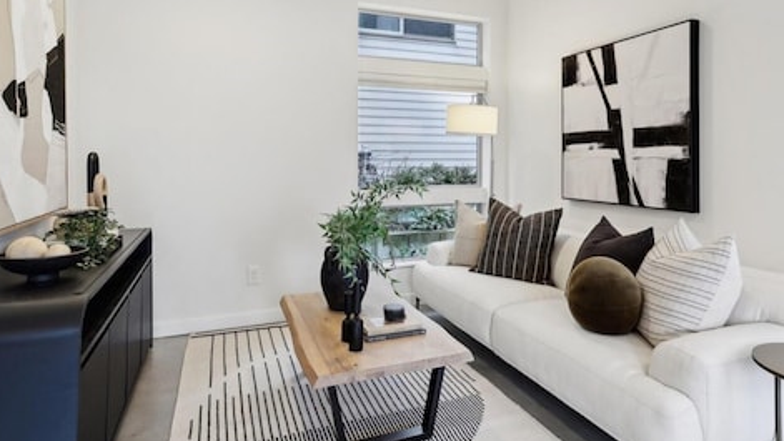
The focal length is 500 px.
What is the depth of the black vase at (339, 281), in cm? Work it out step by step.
Edges: (332, 247), (332, 311)
True size ≈ 32.6 cm
Size in pixels = 311 − 247 = 64 px
Depth = focal length × true size / size in pixels = 500 × 32.6 / 64 = 254.7 cm
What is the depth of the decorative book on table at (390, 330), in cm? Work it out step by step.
Edges: (363, 332), (426, 327)
True size ≈ 28.4 cm
Size in pixels = √((426 − 363)² + (332 − 327)²) = 63 px
Depth = focal length × true size / size in pixels = 500 × 28.4 / 63 = 225.4 cm
